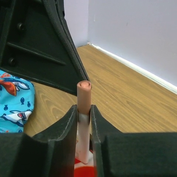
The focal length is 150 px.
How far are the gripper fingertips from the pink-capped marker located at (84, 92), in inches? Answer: 1.0
